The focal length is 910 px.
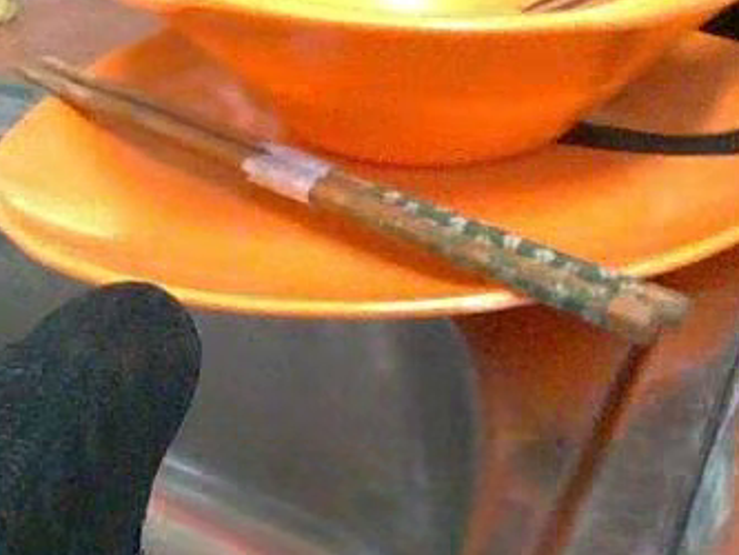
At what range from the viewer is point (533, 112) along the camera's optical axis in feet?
0.70

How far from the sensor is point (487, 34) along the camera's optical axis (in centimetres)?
17.1

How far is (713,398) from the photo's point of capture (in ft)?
0.58

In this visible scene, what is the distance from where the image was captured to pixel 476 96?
0.20 meters

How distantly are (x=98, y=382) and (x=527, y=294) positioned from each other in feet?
0.35

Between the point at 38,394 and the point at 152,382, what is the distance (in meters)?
0.02

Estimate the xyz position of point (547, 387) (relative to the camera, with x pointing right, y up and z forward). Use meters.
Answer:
(0.037, -0.023, 0.186)

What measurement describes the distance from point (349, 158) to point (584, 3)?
0.09 m

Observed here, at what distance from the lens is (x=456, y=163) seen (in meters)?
0.24

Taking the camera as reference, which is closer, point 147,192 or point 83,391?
point 83,391

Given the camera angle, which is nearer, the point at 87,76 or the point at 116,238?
the point at 116,238

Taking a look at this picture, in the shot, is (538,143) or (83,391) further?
(538,143)

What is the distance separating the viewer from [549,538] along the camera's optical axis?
0.16m

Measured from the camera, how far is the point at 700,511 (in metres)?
0.16

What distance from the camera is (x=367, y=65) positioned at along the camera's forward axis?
18.5cm

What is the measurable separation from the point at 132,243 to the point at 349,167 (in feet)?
0.21

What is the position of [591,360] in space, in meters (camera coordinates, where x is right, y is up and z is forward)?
(0.047, -0.018, 0.190)

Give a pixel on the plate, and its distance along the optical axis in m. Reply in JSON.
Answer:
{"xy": [183, 229], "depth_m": 0.213}
